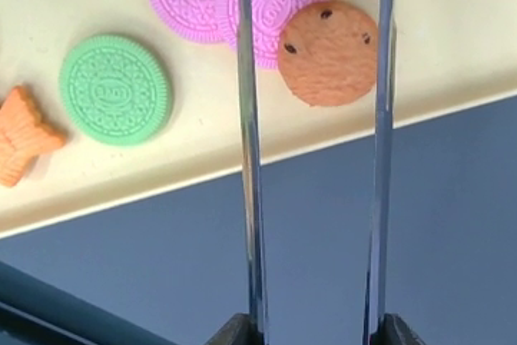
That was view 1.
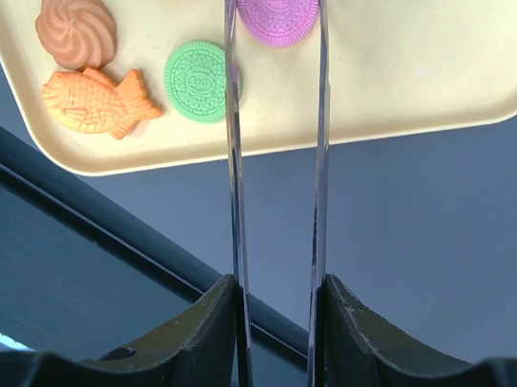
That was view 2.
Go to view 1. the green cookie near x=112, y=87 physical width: 4.4 cm
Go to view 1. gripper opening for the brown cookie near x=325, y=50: 3.9 cm
